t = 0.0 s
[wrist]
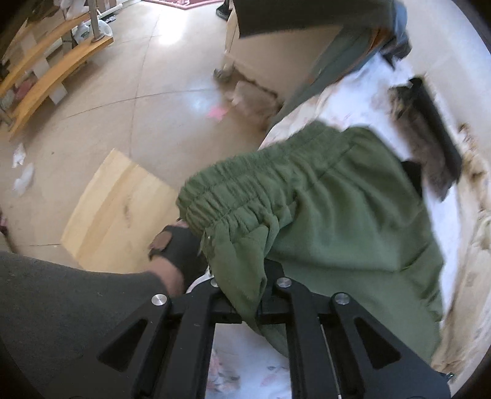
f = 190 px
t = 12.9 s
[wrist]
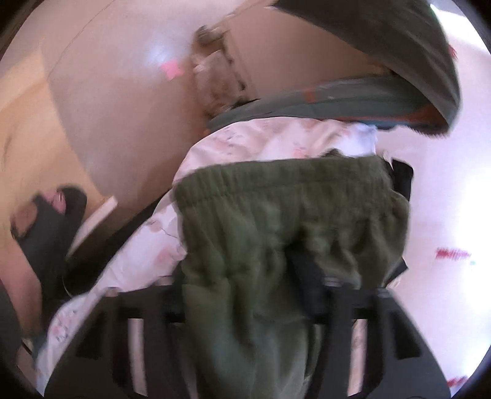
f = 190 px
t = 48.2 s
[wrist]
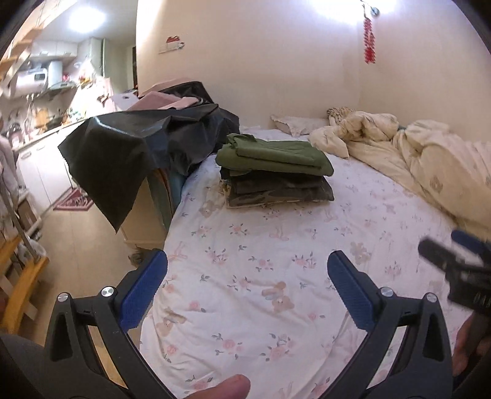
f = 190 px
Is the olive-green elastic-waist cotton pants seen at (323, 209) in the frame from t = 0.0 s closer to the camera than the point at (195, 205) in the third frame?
Yes.
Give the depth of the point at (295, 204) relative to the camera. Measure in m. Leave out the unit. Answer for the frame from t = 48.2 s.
0.534
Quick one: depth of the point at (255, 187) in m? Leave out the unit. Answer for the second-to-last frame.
0.094
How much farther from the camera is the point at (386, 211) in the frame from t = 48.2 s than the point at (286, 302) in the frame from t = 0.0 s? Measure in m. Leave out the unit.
0.417
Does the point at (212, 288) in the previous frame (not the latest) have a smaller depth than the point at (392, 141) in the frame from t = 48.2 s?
Yes.
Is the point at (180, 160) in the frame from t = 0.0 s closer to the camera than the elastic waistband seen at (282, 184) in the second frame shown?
No.
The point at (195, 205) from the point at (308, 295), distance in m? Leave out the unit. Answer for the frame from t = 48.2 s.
0.368
